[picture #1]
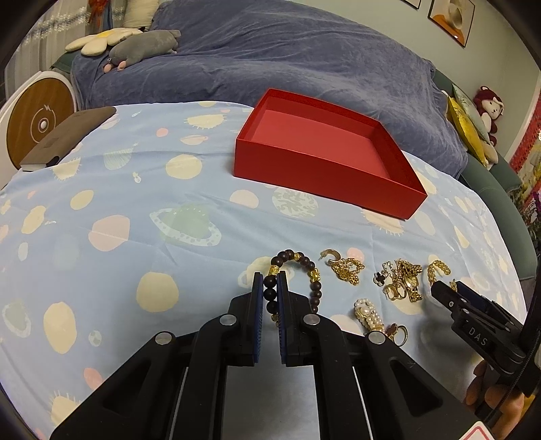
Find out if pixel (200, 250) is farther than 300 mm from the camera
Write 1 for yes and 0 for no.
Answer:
0
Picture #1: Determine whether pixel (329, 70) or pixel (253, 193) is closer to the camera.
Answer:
Pixel (253, 193)
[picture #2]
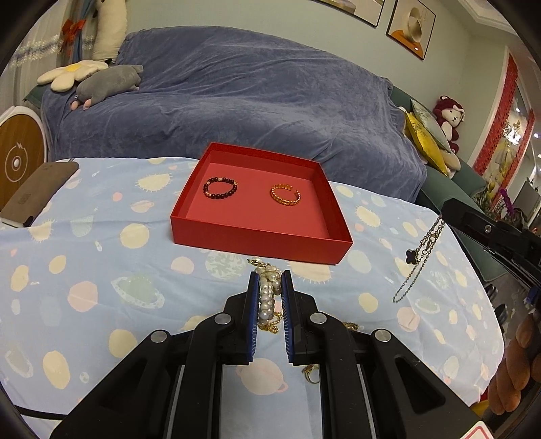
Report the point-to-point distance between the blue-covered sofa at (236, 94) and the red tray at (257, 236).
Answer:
1018 mm
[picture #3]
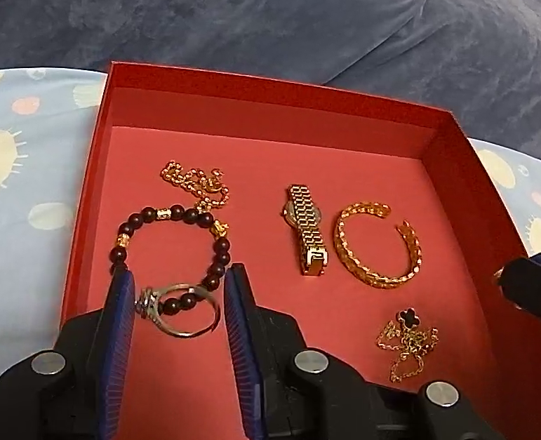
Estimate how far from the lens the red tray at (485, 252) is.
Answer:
256 mm
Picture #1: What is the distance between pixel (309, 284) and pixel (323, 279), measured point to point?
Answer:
14 mm
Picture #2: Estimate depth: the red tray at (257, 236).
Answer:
254 mm
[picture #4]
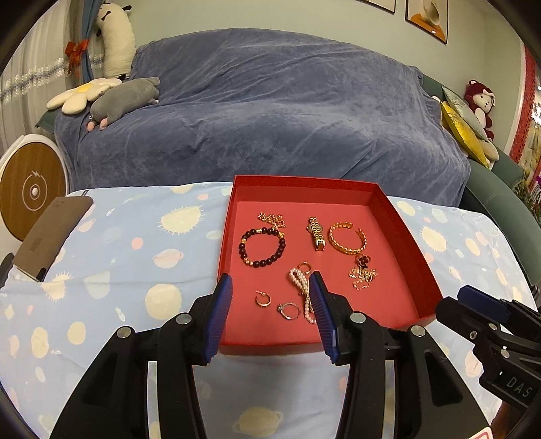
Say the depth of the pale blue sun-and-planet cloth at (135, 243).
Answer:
253 mm
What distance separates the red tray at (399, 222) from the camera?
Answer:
261 mm
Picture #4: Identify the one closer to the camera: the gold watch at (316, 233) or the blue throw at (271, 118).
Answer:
The gold watch
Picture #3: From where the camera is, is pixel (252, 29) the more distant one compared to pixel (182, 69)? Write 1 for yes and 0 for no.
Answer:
1
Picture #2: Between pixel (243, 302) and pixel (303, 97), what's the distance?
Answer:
1253 mm
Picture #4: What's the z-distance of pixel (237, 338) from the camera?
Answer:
184 mm
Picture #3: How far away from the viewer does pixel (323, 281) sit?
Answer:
236 mm
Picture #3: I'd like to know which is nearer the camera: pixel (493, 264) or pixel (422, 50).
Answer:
Pixel (493, 264)
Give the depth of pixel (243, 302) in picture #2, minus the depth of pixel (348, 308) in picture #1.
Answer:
-66 mm
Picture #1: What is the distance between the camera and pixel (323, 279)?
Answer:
171 mm
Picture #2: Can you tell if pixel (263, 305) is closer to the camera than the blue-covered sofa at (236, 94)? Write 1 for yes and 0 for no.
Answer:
1
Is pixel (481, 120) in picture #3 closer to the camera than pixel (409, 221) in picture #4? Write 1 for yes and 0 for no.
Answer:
0
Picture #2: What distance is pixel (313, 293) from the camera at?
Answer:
257 mm
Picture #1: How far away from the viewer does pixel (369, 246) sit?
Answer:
204 mm
